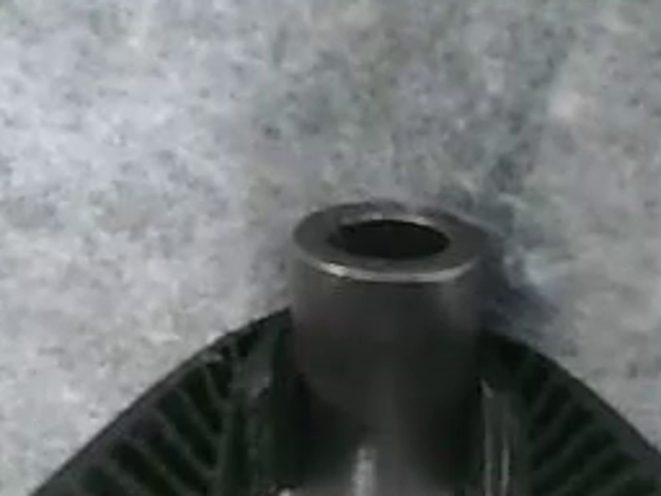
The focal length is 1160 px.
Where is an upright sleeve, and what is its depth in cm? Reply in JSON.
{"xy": [383, 445], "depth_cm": 11.1}
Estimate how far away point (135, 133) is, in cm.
12.0
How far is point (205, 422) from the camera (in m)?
0.109
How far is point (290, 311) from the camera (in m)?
0.125
